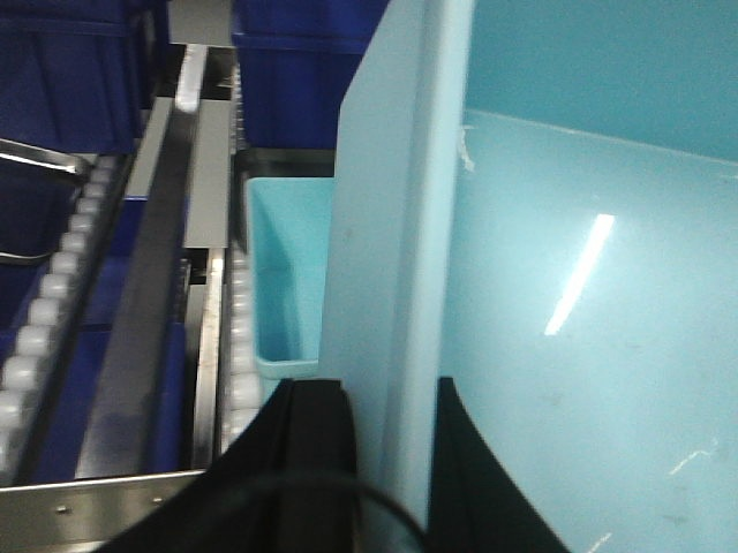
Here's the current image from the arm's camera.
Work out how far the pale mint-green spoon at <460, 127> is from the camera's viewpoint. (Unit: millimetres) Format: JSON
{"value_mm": null}
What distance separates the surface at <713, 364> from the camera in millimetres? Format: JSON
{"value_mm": 219}
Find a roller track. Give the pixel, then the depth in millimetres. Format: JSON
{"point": [236, 334], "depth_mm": 522}
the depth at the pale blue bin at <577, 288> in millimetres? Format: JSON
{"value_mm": 207}
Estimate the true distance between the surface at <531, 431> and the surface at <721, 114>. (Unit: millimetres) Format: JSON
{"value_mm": 155}
